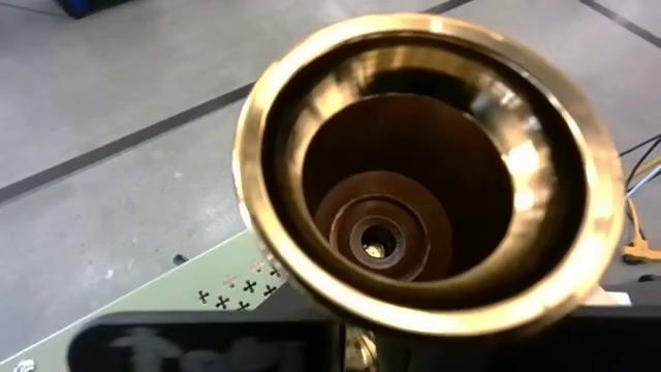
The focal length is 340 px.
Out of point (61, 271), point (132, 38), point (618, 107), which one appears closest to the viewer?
point (61, 271)

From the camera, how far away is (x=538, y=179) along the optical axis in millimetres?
71

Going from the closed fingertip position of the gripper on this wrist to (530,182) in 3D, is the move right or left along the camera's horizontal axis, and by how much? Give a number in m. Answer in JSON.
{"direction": "right", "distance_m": 0.033}

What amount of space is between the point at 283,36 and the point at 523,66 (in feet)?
6.46

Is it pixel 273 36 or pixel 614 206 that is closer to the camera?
pixel 614 206

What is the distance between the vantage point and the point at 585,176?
0.06 m

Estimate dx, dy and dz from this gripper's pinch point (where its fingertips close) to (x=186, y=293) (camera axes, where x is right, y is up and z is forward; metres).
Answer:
(-0.087, -0.041, 0.071)

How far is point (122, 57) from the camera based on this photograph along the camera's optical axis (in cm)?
177.1

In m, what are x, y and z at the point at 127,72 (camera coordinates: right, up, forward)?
(-1.032, 0.571, 1.713)

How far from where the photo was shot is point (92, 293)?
3.791ft

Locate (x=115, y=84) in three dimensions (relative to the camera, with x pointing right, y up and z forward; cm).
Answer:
(-107.2, 50.1, 167.5)

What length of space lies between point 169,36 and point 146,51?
15.5cm

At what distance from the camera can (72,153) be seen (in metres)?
1.46

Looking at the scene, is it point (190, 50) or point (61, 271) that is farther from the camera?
point (190, 50)

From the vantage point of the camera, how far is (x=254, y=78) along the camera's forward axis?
168.9 centimetres

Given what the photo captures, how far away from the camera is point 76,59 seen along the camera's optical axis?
1.77 meters

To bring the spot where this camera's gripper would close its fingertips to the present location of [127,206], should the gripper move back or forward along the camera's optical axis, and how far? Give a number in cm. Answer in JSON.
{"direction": "forward", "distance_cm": 122.0}

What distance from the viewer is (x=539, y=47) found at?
1.82 metres

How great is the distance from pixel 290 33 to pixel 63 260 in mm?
1501

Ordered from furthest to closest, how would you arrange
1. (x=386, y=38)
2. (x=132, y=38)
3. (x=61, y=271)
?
(x=132, y=38), (x=61, y=271), (x=386, y=38)

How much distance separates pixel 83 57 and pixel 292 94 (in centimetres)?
223.8

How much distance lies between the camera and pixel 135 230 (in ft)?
4.18

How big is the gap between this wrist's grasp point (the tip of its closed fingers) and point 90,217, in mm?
1526

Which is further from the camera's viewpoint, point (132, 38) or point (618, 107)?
point (132, 38)

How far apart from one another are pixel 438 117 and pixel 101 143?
1.75 m

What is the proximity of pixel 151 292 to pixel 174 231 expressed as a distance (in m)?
1.20

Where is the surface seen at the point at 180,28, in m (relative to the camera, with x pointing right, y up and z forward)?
(-0.838, 0.879, 1.888)
